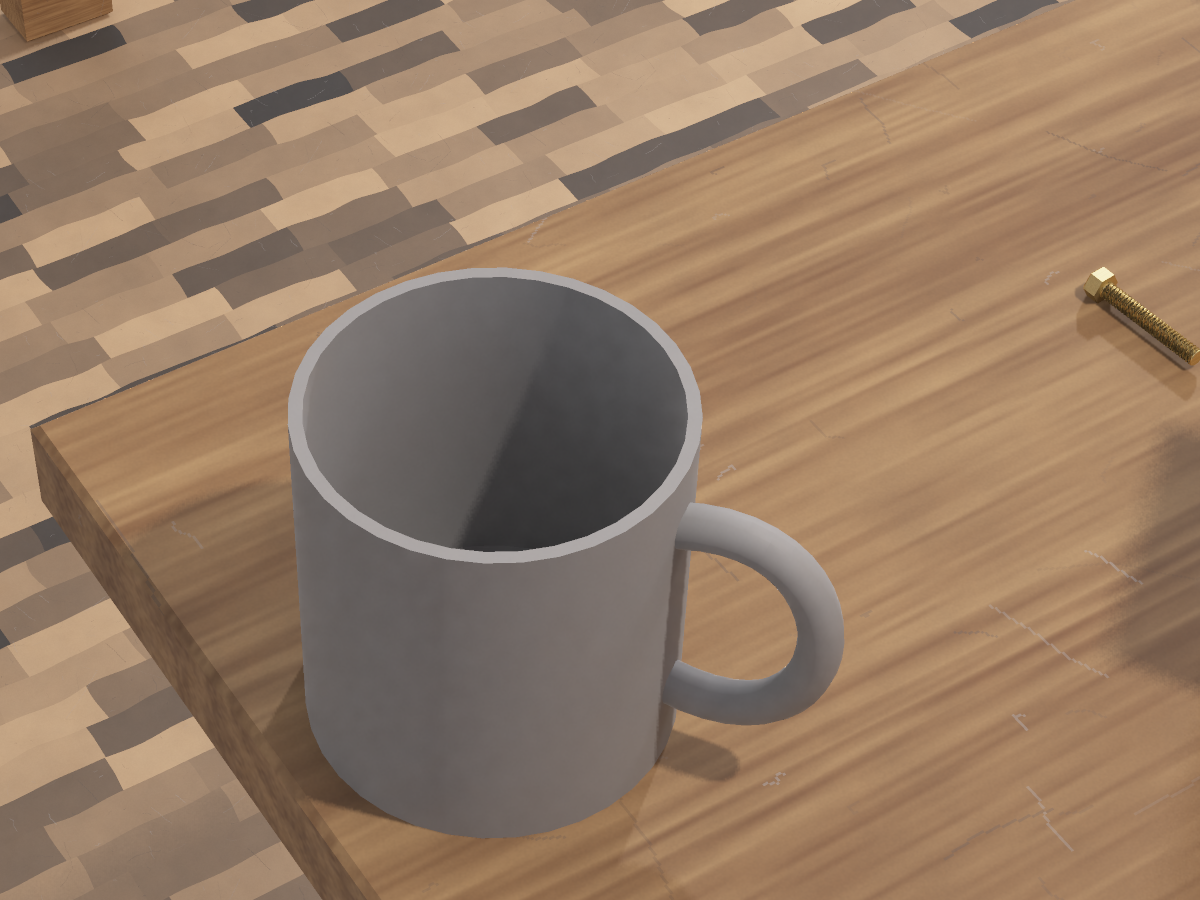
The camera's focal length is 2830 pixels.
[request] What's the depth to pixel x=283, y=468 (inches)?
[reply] Roughly 27.2 inches
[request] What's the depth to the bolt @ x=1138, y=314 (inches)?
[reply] Roughly 28.8 inches
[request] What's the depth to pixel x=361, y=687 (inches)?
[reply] Roughly 23.4 inches
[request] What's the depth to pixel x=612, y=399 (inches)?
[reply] Roughly 24.5 inches
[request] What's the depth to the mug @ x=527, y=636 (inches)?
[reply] Roughly 22.4 inches
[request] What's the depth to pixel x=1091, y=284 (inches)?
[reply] Roughly 29.1 inches
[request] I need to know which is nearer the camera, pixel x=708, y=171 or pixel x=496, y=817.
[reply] Pixel x=496, y=817
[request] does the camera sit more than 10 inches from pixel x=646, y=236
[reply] Yes
